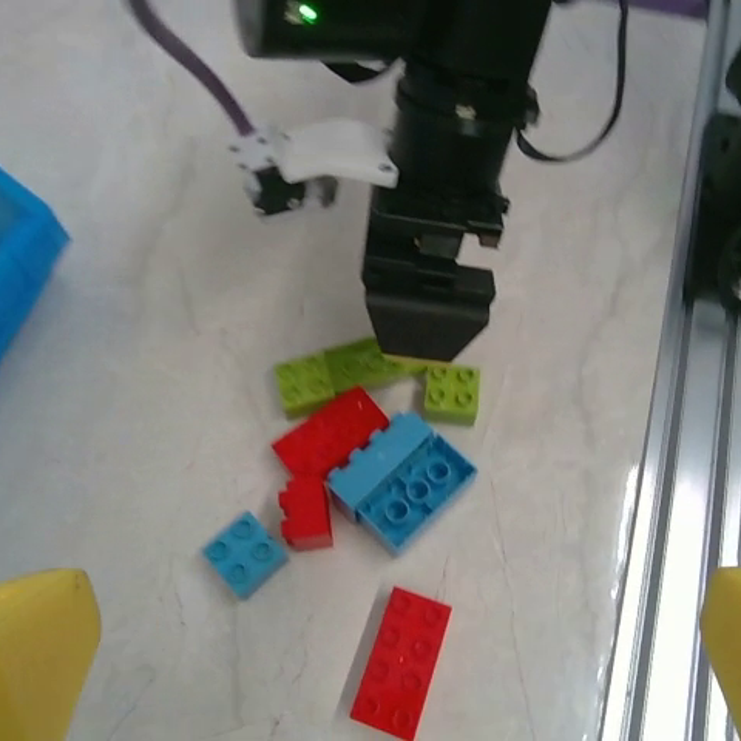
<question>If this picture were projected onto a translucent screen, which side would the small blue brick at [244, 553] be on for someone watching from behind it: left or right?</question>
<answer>Right.</answer>
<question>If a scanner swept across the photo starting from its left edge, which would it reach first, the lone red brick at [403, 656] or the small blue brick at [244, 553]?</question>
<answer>The small blue brick.</answer>
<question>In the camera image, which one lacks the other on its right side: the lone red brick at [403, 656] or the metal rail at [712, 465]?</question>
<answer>The metal rail.</answer>
